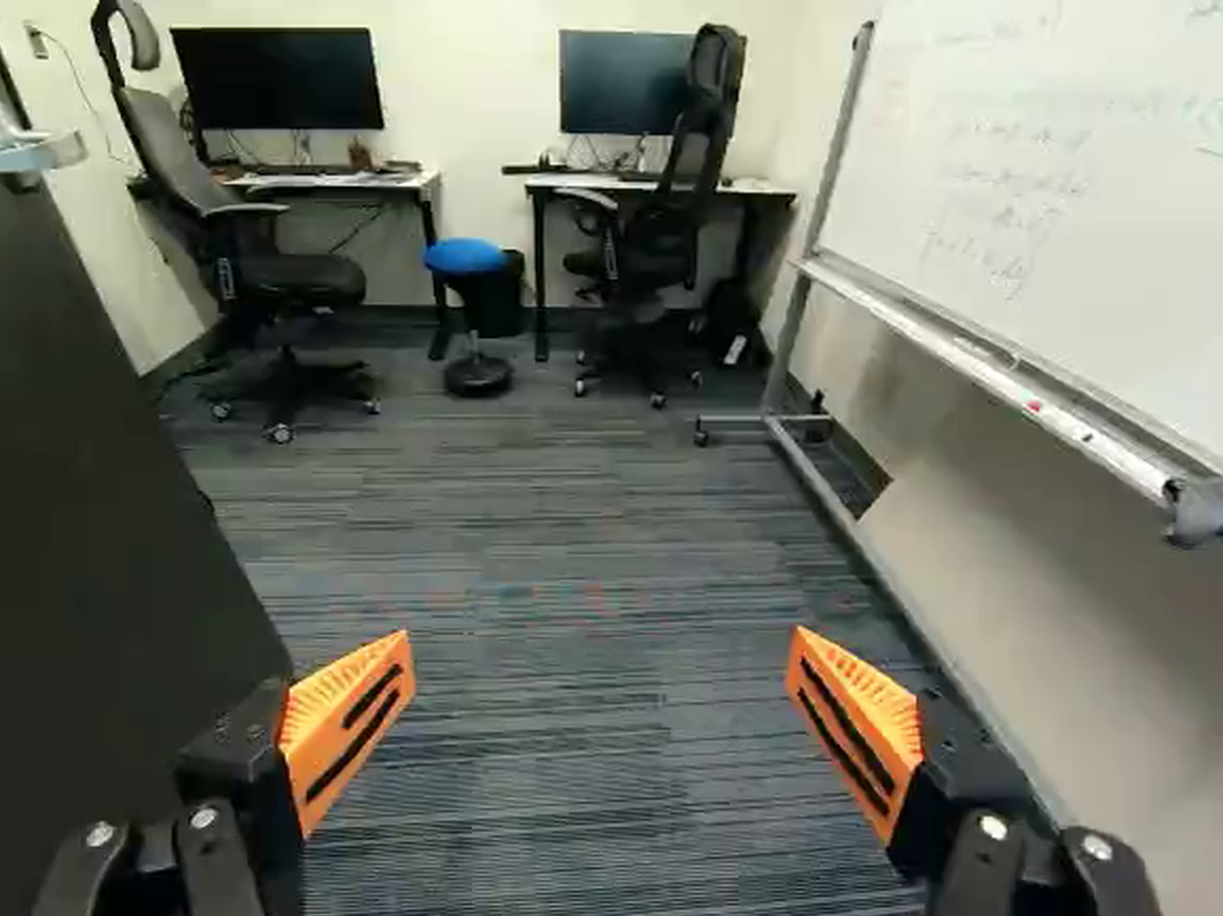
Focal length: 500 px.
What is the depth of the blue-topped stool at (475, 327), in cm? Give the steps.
True size: about 63.5 cm
Opposite edges: (475, 240), (475, 396)
Size in pixels = 396 - 240 = 156 px
Distance from the camera = focal length * true size / size in pixels = 500 * 63.5 / 156 = 203.5 cm
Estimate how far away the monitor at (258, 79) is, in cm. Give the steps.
True size: about 81.6 cm
Opposite edges: (185, 79), (375, 79)
Size in pixels = 375 - 185 = 190 px
Distance from the camera = focal length * true size / size in pixels = 500 * 81.6 / 190 = 214.7 cm
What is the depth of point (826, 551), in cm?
158.2
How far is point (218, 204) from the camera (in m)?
1.720
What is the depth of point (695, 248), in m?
2.191
